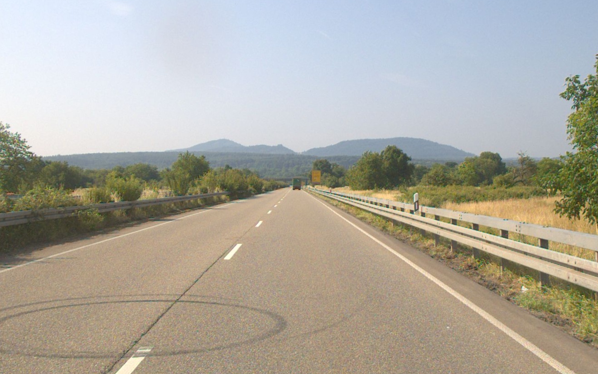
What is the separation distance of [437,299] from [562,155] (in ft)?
55.2

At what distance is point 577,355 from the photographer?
265 inches

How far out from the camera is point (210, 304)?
9.33 m

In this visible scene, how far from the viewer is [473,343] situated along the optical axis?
7.19 metres

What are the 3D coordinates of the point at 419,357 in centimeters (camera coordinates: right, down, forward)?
(108, 145, 652)

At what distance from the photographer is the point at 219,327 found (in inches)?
311

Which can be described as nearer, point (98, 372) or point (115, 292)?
point (98, 372)

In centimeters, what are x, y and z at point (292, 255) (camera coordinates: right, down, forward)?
(-14, 142, 1587)

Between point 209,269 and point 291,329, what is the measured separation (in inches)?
216

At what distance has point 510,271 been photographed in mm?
12204

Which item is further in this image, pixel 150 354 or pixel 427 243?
pixel 427 243

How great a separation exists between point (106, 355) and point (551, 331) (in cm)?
456

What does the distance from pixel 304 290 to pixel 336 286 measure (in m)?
0.63

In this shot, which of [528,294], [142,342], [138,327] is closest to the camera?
[142,342]

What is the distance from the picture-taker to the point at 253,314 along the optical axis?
863 cm

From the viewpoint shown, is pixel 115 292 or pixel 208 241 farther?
pixel 208 241

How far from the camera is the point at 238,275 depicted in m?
12.3

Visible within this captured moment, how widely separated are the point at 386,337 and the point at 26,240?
13.6 metres

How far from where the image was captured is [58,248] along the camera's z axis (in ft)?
58.4

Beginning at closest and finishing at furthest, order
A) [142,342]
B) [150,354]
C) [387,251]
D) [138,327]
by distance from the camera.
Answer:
1. [150,354]
2. [142,342]
3. [138,327]
4. [387,251]

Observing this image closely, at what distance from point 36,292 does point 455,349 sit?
6226 millimetres

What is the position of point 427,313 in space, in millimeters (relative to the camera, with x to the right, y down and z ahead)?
(1560, 1452, 8845)

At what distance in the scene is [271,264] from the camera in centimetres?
1416
